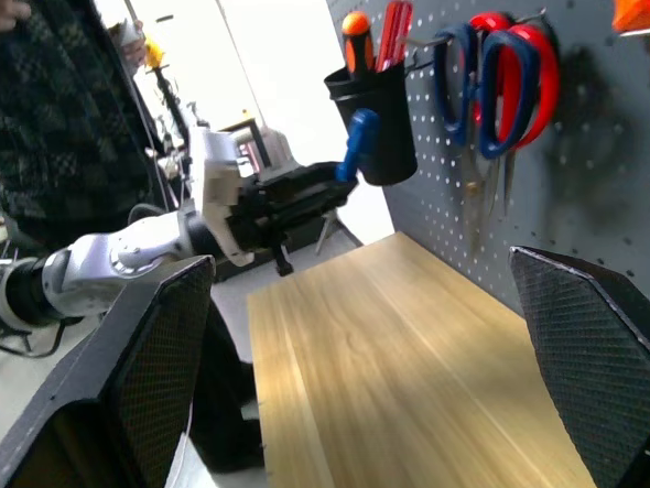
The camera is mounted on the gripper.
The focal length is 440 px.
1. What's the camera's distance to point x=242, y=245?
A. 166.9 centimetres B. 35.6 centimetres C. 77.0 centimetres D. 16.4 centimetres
B. 35.6 centimetres
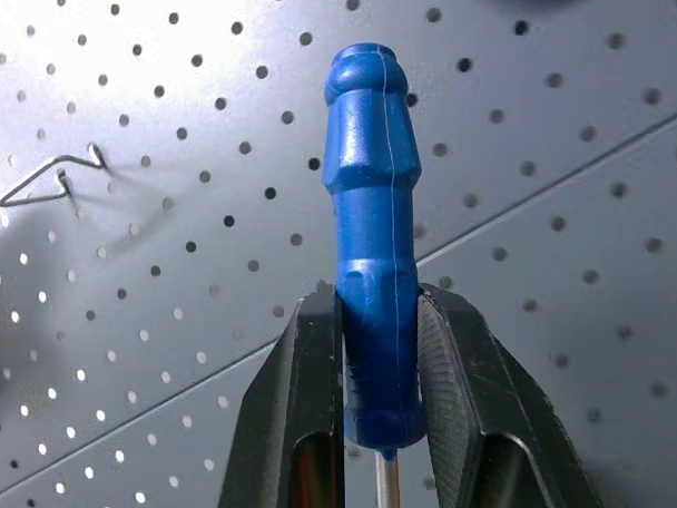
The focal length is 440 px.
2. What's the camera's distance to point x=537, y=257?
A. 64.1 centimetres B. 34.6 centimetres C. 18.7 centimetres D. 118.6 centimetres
C. 18.7 centimetres
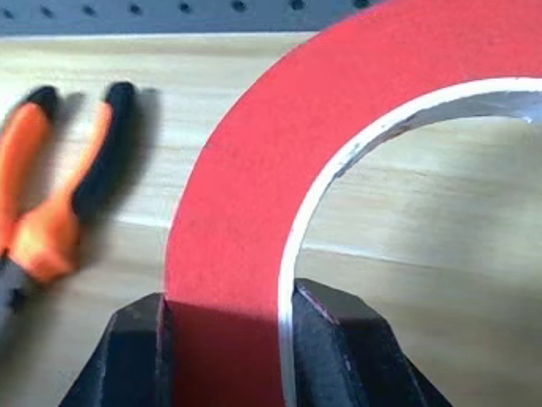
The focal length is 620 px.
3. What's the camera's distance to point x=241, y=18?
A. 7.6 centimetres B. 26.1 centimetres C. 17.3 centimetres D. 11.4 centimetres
B. 26.1 centimetres
